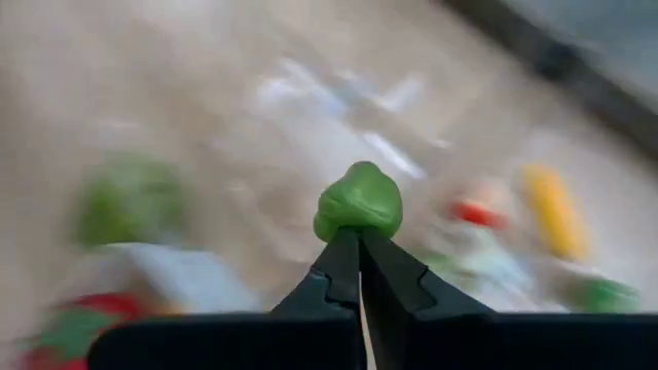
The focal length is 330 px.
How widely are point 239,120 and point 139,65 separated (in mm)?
143

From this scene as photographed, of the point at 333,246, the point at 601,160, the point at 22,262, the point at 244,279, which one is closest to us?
the point at 333,246

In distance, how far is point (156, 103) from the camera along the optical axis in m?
0.33

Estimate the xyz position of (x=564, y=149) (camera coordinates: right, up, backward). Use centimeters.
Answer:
(16.6, 2.5, -23.4)

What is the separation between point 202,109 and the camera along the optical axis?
1.044 feet

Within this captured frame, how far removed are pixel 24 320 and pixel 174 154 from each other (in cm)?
22.3

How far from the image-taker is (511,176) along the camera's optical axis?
0.786 feet

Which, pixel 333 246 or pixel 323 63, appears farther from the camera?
pixel 323 63

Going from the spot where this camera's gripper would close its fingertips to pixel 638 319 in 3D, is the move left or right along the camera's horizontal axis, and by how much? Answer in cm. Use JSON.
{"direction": "right", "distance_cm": 2.3}

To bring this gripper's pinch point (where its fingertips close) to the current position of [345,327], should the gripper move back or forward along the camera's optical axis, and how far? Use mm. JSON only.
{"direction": "back", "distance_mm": 74}

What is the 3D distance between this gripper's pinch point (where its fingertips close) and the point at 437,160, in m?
0.17

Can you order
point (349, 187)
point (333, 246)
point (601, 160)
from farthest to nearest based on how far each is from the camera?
point (601, 160) → point (349, 187) → point (333, 246)

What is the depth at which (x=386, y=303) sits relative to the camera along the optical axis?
0.07 m

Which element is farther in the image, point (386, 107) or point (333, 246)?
point (386, 107)

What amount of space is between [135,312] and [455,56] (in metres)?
0.29

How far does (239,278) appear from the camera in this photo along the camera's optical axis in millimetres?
277

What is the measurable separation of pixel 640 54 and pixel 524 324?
0.27 m

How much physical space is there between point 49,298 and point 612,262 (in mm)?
473

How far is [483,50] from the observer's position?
0.857 feet

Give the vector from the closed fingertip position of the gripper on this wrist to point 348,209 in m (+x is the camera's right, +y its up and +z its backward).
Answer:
(-0.004, 0.010, -0.003)

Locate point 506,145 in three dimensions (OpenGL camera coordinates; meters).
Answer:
(0.130, 0.029, -0.244)

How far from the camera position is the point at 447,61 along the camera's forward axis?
26.7 centimetres

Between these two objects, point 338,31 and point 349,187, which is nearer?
point 349,187

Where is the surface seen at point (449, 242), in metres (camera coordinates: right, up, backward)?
(0.088, -0.041, -0.242)

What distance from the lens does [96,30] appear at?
1.243 ft

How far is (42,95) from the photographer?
38.1cm

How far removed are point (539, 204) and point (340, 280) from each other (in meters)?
0.22
